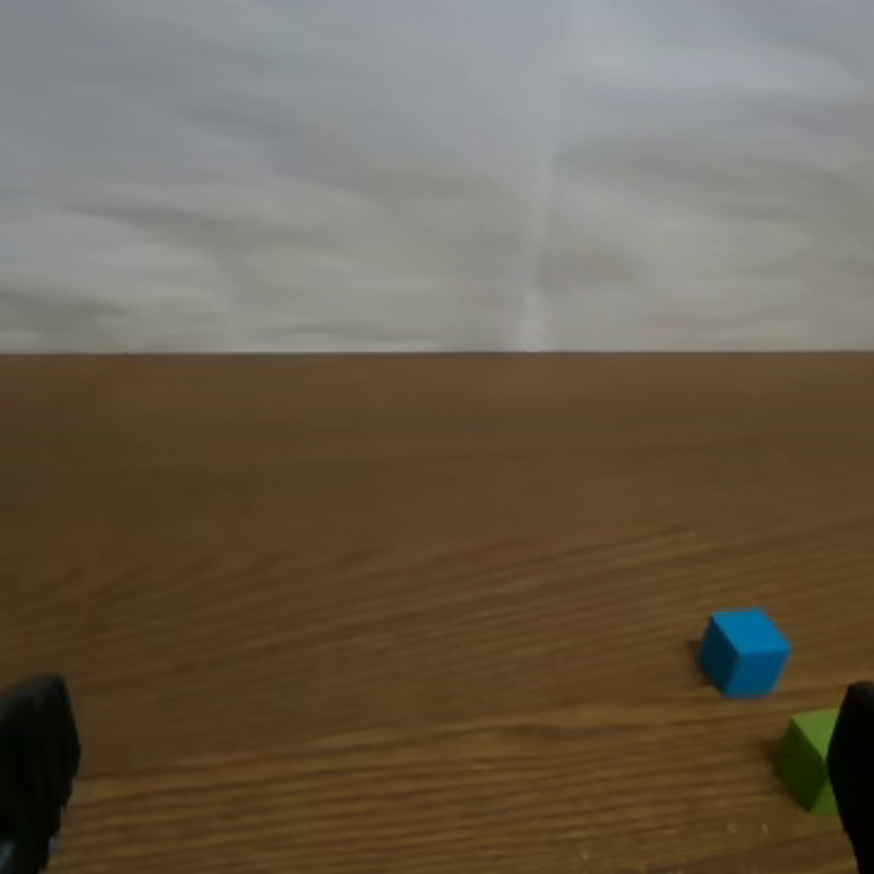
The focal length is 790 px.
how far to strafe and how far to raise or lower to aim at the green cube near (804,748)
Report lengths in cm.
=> Right: 13.3 cm and down: 17.4 cm.
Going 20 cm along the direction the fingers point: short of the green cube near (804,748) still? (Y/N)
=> N.
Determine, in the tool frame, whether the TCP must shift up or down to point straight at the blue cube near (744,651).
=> Down.
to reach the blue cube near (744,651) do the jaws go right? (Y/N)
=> Y.
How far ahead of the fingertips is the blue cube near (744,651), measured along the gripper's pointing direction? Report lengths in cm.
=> 20.7 cm.
